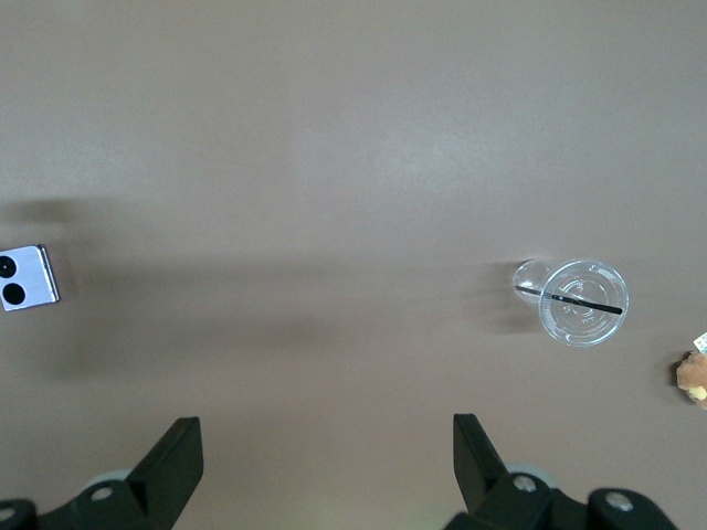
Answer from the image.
**I want to know how far the plastic cup at (583, 303) is from the camera.
[a] 461 mm
[b] 868 mm
[c] 1634 mm
[d] 3077 mm**
a

**I want to know how far the spot at (616, 140) is from the camera.
[a] 205 mm
[b] 123 mm
[c] 342 mm
[d] 570 mm**
d

**I want to know how far the spot at (677, 453) is from the camera.
[a] 636 mm
[b] 342 mm
[c] 1182 mm
[d] 2196 mm**
a

**I want to know how far the spot at (43, 248) is from the camera.
[a] 606 mm
[b] 360 mm**
a

**I want to know how far the spot at (454, 156) is from the camera.
[a] 211 mm
[b] 579 mm
[c] 349 mm
[d] 961 mm**
b

